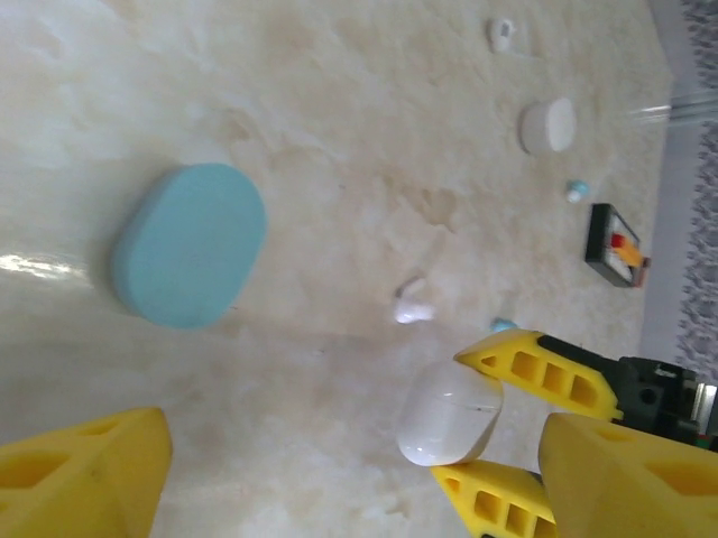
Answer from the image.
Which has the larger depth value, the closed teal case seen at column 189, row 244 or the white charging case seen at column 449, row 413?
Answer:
white charging case
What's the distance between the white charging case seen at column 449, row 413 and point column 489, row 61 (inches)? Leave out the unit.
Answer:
10.3
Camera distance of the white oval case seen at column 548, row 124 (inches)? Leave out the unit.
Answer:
13.4
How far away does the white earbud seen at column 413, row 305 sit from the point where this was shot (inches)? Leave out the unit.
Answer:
9.9
